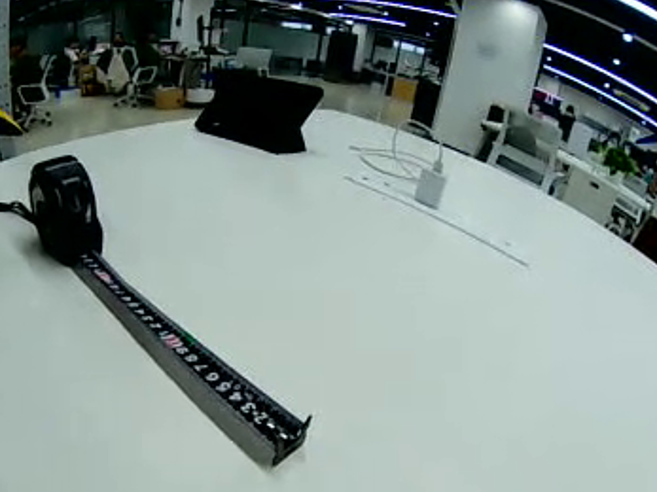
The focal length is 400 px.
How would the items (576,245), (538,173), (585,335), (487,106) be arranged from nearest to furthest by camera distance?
(585,335)
(576,245)
(538,173)
(487,106)

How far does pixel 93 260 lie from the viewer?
0.291m

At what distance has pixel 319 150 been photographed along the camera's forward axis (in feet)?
2.444

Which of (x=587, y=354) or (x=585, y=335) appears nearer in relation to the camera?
(x=587, y=354)

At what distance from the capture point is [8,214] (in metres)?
0.357

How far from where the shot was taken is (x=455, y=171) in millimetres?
859

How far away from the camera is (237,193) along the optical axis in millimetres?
483

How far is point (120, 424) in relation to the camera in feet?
0.575

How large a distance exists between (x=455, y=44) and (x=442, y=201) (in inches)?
216.78

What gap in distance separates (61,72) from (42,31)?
829mm

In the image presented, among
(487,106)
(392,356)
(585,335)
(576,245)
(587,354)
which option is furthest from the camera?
(487,106)

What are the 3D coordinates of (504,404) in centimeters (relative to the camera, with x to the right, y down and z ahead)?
(13.2, 10.5, 25.6)

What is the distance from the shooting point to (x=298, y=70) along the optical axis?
6.235 meters

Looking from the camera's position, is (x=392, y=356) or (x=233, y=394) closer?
(x=233, y=394)

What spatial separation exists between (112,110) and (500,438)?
513.0 cm

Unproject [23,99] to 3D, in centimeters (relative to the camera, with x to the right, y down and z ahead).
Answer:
(-302.3, -177.5, 315.7)

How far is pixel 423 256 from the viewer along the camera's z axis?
432mm

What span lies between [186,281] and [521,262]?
0.420 metres

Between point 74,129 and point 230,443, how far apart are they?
423.3cm

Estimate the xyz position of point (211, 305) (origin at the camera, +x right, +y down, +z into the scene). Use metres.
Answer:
(-0.085, 0.043, 0.282)

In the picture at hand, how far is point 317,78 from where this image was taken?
6.141 metres

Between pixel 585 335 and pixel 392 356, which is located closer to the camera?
pixel 392 356

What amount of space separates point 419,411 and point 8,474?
242 millimetres
